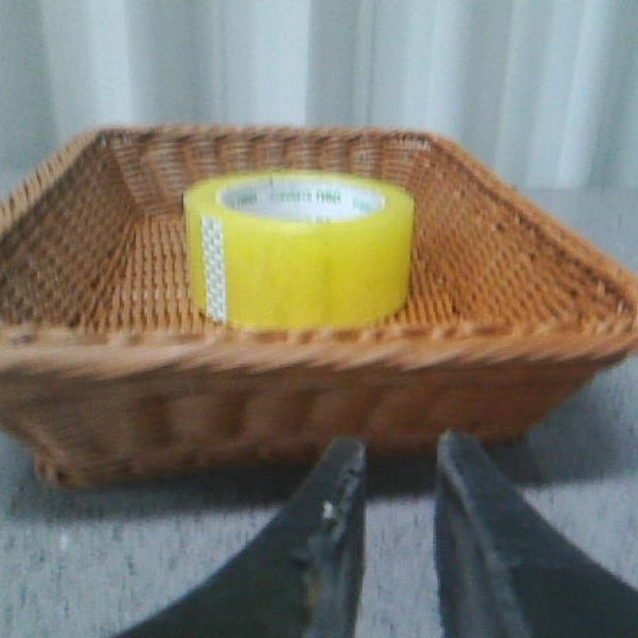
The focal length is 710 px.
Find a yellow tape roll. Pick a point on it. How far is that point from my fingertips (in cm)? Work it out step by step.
Where the fingertips would meet: at (396, 520), depth ≈ 11.6 cm
Yellow tape roll: at (293, 248), depth ≈ 30.1 cm
Forward = object depth - fingertip depth = 30.1 - 11.6 = 18.5 cm
Right of the fingertips ≈ -4.4 cm
Down from the fingertips ≈ -6.2 cm
Straight-line distance = √(forward² + right² + down²) = √(18.5² + (-4.4)² + (-6.2)²) = 20.0 cm
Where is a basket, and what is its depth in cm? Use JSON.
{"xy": [72, 335], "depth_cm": 19.0}
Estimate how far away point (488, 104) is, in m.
0.683
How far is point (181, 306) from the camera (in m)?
0.341
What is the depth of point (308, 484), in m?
0.093
